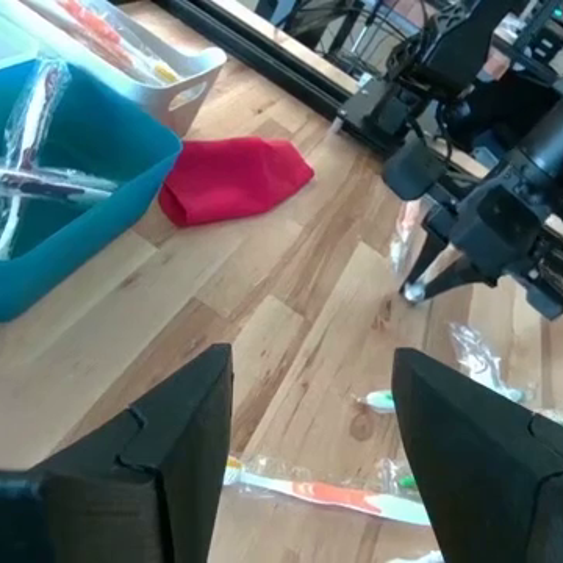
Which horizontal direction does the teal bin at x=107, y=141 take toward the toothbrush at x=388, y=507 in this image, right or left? right
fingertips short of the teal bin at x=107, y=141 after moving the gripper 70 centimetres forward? no
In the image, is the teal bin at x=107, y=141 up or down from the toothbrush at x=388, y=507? up
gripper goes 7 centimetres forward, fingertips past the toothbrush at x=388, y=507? no
